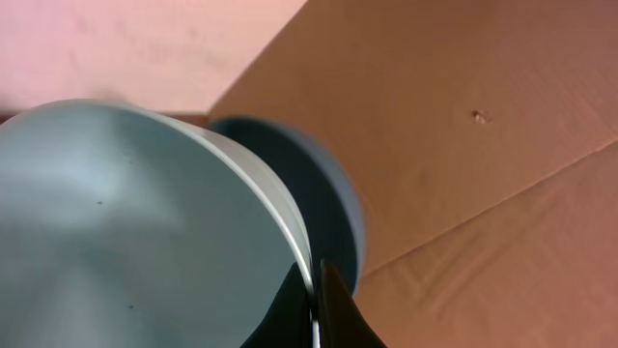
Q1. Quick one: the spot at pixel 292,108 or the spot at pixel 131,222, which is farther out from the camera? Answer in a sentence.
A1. Measured from the camera, the farther of the spot at pixel 131,222 and the spot at pixel 292,108 is the spot at pixel 292,108.

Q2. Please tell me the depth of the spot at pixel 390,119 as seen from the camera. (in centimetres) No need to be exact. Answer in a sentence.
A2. The camera is separated from the spot at pixel 390,119 by 47 centimeters.

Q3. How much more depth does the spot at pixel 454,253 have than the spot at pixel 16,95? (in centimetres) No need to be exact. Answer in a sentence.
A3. The depth gap between the spot at pixel 16,95 and the farther spot at pixel 454,253 is 15 centimeters.

